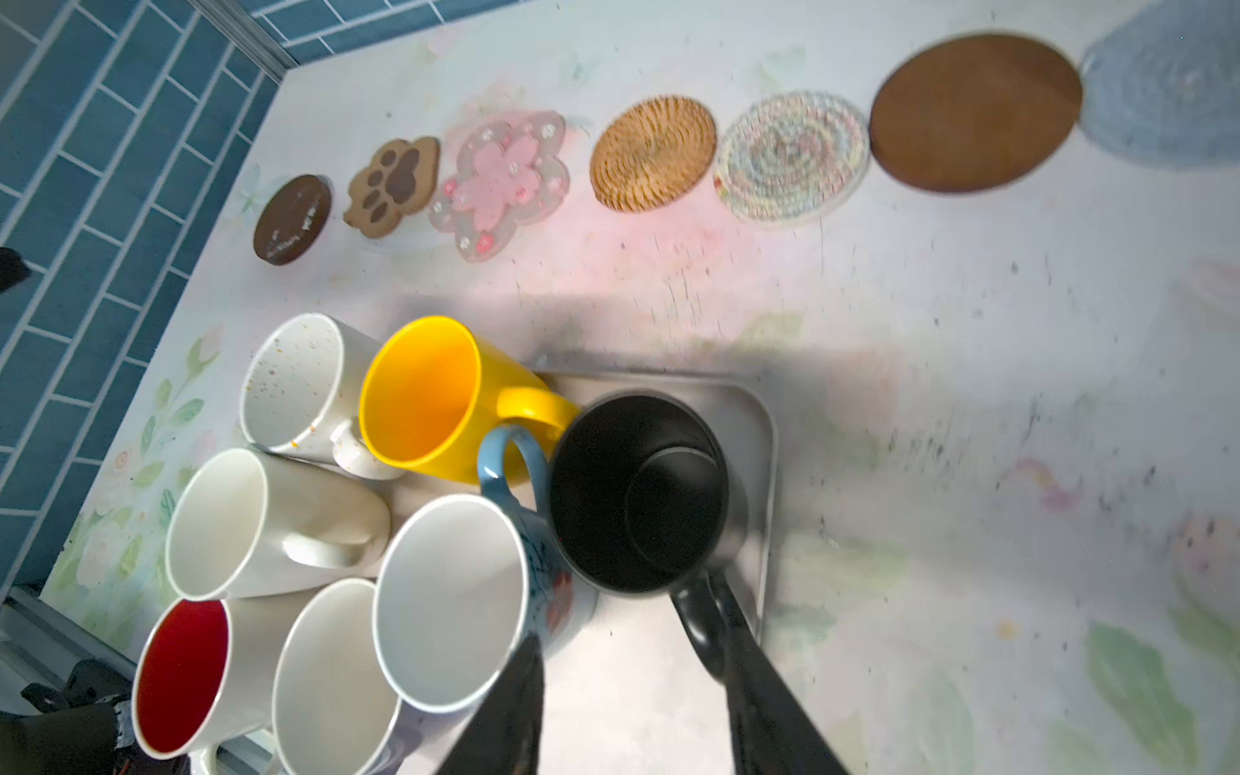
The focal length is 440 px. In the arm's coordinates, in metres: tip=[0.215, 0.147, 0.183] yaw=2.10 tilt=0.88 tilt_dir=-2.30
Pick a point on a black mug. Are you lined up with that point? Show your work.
Black mug: at (648, 493)
Where the gripper would land if lowered vertically: (705, 618)
Gap right in the image ≈ -0.046 m
Gap up in the image ≈ 0.060 m
Image right, in the arm's axes = (cos(yaw), sin(yaw)) = (cos(2.10), sin(2.10)) = (-0.505, 0.863)
Image up, in the arm's axes = (-sin(yaw), cos(yaw)) = (-0.863, -0.505)
Move = gap right · image right + gap up · image up = -0.046 · (-0.505, 0.863) + 0.060 · (-0.863, -0.505) = (-0.029, -0.070) m
Target = tip + move = (0.215, 0.147) + (-0.029, -0.070) = (0.186, 0.077) m
Distance to move = √((-0.029)² + (-0.070)²) = 0.076 m
Lined up (within 0.02 m)? 0.076 ≥ 0.02, so no
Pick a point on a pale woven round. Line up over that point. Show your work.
Pale woven round: at (651, 157)
Where the gripper would land if lowered vertically: (705, 618)
Gap right in the image ≈ -0.040 m
Gap up in the image ≈ 0.319 m
Image right, in the arm's axes = (cos(yaw), sin(yaw)) = (cos(2.10), sin(2.10)) = (-0.505, 0.863)
Image up, in the arm's axes = (-sin(yaw), cos(yaw)) = (-0.863, -0.505)
Move = gap right · image right + gap up · image up = -0.040 · (-0.505, 0.863) + 0.319 · (-0.863, -0.505) = (-0.255, -0.196) m
Target = tip + move = (0.215, 0.147) + (-0.255, -0.196) = (-0.040, -0.049) m
Distance to move = √((-0.255)² + (-0.196)²) = 0.322 m
Lined up before moving (within 0.02 m)? 0.322 ≥ 0.02, so no
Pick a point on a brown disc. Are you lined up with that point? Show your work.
Brown disc: at (975, 111)
Where the gripper would land if lowered vertically: (705, 618)
Gap right in the image ≈ 0.173 m
Gap up in the image ≈ 0.274 m
Image right, in the arm's axes = (cos(yaw), sin(yaw)) = (cos(2.10), sin(2.10)) = (-0.505, 0.863)
Image up, in the arm's axes = (-sin(yaw), cos(yaw)) = (-0.863, -0.505)
Move = gap right · image right + gap up · image up = 0.173 · (-0.505, 0.863) + 0.274 · (-0.863, -0.505) = (-0.324, 0.011) m
Target = tip + move = (0.215, 0.147) + (-0.324, 0.011) = (-0.109, 0.158) m
Distance to move = √((-0.324)² + 0.011²) = 0.324 m
Lined up (within 0.02 m)? 0.324 ≥ 0.02, so no
